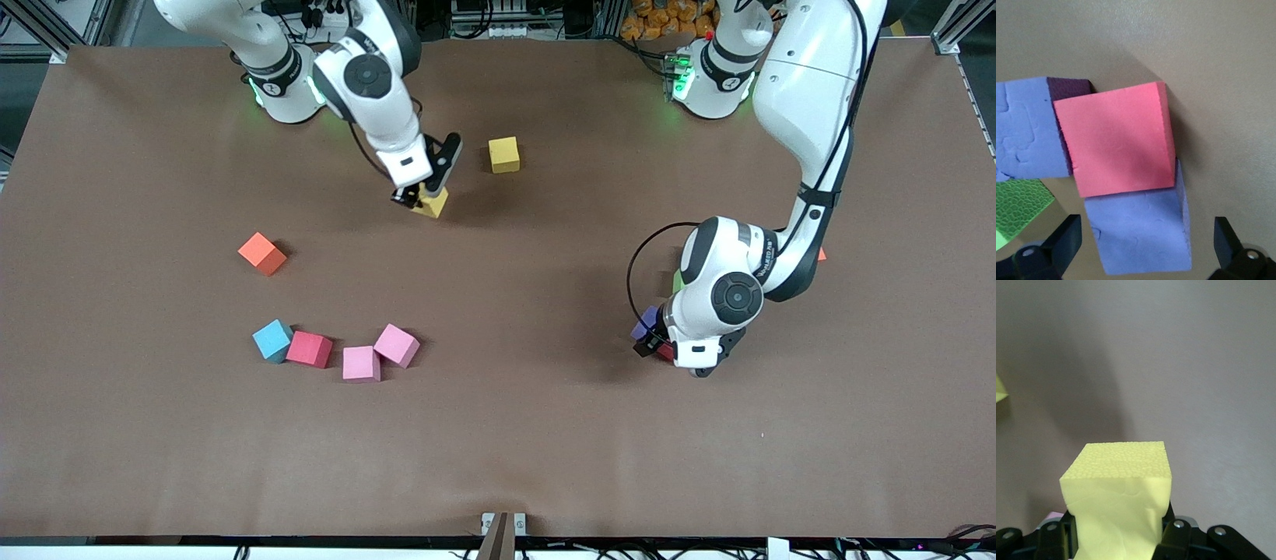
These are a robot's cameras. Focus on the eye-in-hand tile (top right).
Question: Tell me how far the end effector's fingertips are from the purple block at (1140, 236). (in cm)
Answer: 2.1 cm

